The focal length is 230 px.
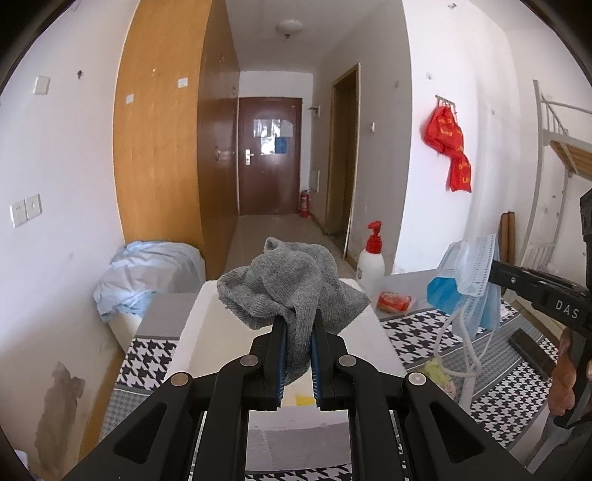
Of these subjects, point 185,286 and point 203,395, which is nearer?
point 203,395

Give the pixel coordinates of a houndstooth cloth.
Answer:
(511, 388)

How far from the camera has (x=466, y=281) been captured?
11.6 cm

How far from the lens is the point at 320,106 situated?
2.782m

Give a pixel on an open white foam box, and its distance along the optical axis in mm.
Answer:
[207,333], 187 mm

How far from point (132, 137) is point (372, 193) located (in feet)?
5.903

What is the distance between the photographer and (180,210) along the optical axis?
48.12 inches

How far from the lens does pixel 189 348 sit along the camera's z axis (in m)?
0.159

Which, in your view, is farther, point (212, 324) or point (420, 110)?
point (420, 110)

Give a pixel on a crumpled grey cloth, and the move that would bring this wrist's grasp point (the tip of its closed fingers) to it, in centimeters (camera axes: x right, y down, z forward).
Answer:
(289, 281), offset (-0.4, -2.3, -1.7)

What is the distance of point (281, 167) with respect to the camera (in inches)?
141.68

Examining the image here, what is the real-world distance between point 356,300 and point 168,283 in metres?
1.060

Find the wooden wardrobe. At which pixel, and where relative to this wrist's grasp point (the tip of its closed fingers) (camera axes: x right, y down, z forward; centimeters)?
[158, 148], offset (-80.7, -66.7, 90.1)

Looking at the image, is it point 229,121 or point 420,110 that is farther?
point 229,121

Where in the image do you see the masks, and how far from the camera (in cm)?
(469, 267), 12.2 cm

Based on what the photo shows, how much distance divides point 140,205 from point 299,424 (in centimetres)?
148.7

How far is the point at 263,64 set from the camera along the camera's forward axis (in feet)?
8.366

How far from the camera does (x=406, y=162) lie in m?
1.249

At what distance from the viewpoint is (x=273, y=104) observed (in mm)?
3097

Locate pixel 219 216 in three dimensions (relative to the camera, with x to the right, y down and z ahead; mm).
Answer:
(-685, -354, 1892)

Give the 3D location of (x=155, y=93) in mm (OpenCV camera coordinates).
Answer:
(-824, -952, 871)

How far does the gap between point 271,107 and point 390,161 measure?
2.674 metres
